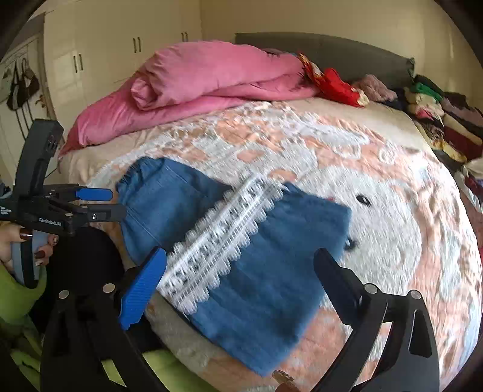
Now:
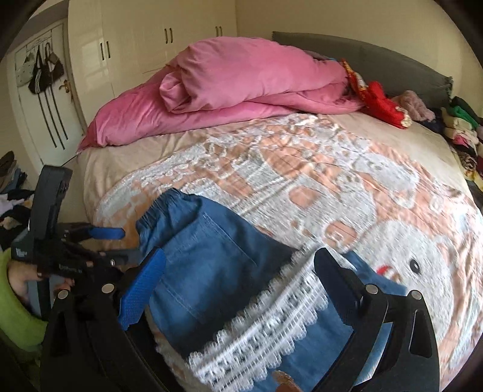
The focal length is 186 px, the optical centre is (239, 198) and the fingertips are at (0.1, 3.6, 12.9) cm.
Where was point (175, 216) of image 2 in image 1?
[145, 172]
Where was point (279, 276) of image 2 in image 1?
[222, 199]
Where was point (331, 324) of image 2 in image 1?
[274, 235]
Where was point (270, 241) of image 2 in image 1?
[219, 184]
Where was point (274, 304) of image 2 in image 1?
[218, 216]
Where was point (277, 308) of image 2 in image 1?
[221, 219]
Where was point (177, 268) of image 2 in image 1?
[146, 205]
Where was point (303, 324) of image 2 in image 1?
[246, 234]
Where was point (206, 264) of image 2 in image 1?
[168, 201]
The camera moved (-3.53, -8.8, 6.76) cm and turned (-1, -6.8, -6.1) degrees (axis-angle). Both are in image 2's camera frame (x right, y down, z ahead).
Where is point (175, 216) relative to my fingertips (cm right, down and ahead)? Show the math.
In image 1: (145, 172)
Lens distortion: too large to triangulate
Depth by eye ≈ 23.0 cm
Right of the camera ≈ -8.3 cm
Down from the camera ≈ 2.4 cm
Offset = (right, down, depth) - fingertips = (-8.3, 2.4, 23.0) - (0.1, 3.6, 12.9) = (-8.4, -1.2, 10.1) cm
Between the fingers? no
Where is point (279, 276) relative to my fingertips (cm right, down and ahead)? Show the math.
In image 1: (222, 199)
Lens distortion: too large to triangulate
Depth by eye ≈ 18.3 cm
Right of the camera ≈ 4.2 cm
Down from the camera ≈ 8.4 cm
Offset = (right, down, depth) - fingertips = (4.2, 8.4, 18.3) - (0.1, 3.6, 12.9) = (4.1, 4.8, 5.4) cm
Between the fingers? no
